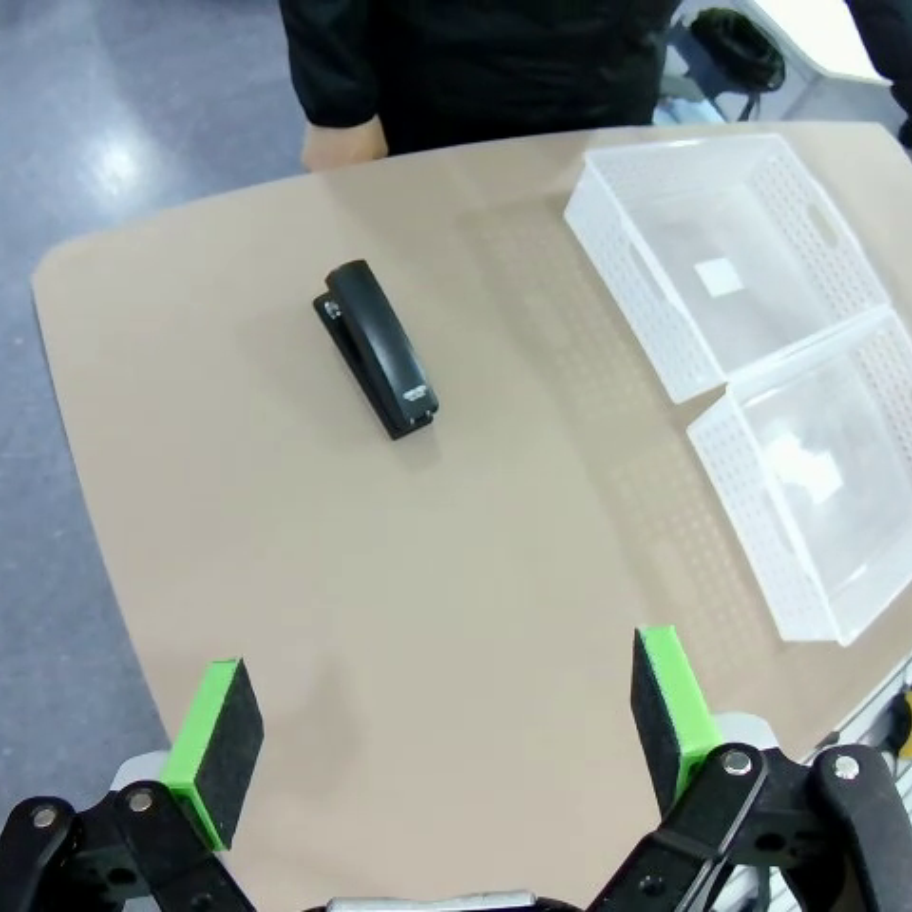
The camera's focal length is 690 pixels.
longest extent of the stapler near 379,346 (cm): 12
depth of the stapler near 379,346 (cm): 44
